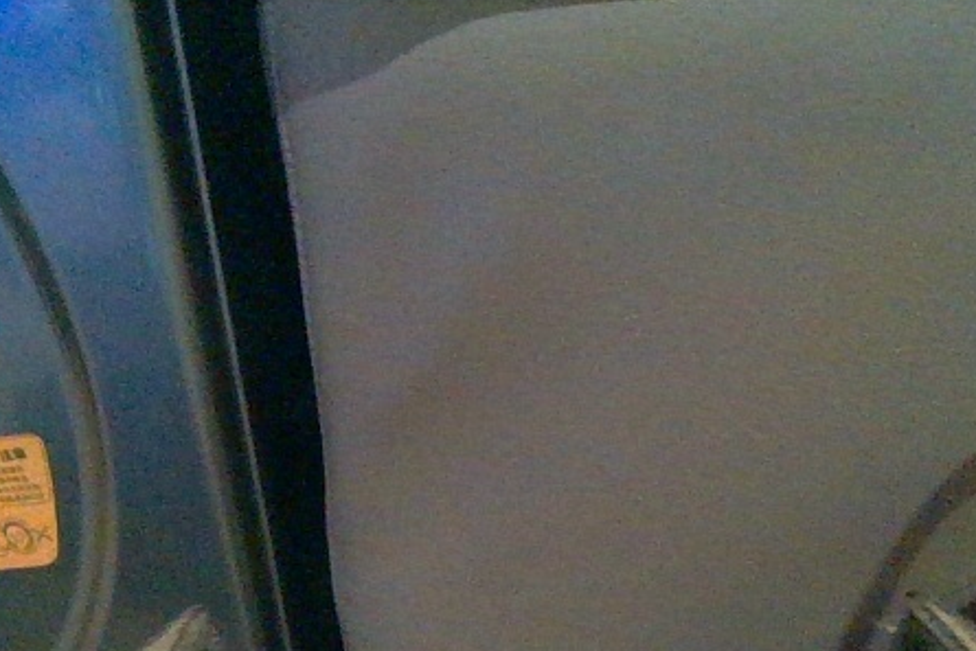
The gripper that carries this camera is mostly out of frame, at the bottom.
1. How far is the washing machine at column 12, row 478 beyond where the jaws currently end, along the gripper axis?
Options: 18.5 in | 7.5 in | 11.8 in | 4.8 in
7.5 in
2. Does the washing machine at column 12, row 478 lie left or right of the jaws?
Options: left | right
left
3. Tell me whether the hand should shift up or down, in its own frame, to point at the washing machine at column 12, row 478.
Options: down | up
down
